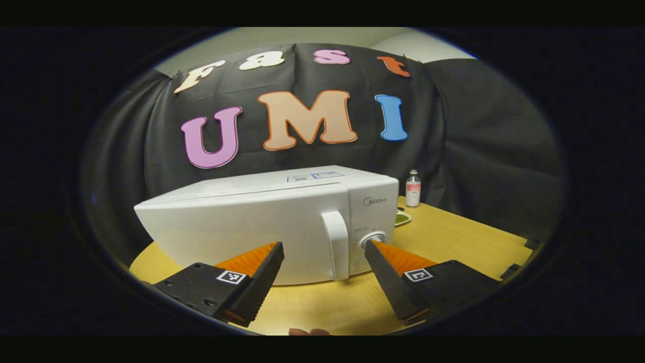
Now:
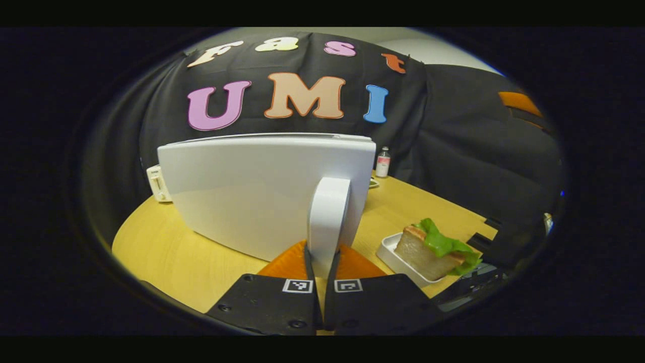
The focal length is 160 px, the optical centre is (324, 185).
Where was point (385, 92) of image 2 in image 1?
[397, 101]
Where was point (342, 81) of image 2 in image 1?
[346, 95]
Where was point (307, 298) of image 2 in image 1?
on the gripper
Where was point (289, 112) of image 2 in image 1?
[292, 140]
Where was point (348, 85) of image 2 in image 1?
[354, 99]
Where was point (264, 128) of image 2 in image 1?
[267, 164]
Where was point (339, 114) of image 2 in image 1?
[352, 136]
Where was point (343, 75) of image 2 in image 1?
[345, 87]
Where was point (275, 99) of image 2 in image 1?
[273, 126]
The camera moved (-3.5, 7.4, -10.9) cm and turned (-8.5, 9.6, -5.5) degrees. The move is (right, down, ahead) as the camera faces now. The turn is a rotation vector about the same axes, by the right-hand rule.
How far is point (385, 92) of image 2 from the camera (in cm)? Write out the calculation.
In image 1: (397, 101)
Lens distortion: too large to triangulate
Depth by eye ≈ 66.3 cm
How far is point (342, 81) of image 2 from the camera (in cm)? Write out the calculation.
In image 1: (346, 95)
Lens distortion: too large to triangulate
Depth by eye ≈ 58.5 cm
